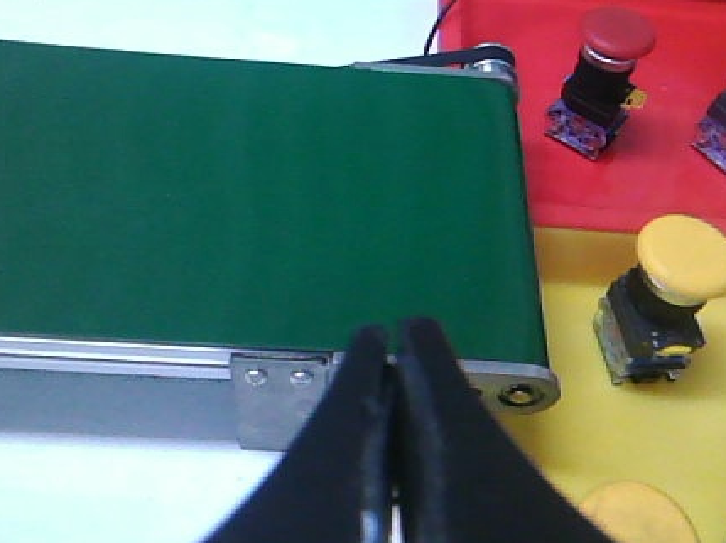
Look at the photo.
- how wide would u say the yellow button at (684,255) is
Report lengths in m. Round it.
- 0.04 metres.
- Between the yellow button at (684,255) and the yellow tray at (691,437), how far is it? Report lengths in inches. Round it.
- 3 inches.
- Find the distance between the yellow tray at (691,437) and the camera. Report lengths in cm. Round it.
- 35 centimetres.
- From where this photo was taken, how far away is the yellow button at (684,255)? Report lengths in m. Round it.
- 0.31 metres.
